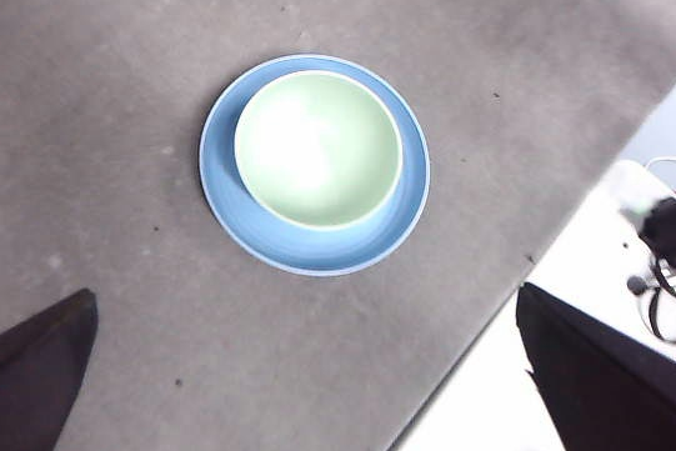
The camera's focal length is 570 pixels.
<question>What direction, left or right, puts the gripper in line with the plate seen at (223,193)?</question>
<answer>Relative to the gripper, the plate seen at (223,193) is on the left.</answer>
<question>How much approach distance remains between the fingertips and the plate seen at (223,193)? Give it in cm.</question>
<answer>Along the tool axis, the plate seen at (223,193) sits beyond the tool tip by 33.6 cm.</answer>
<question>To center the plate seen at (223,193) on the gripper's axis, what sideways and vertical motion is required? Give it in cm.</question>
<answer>The alignment correction needed for the plate seen at (223,193) in the gripper's frame is 7.4 cm to the left and 11.9 cm down.</answer>
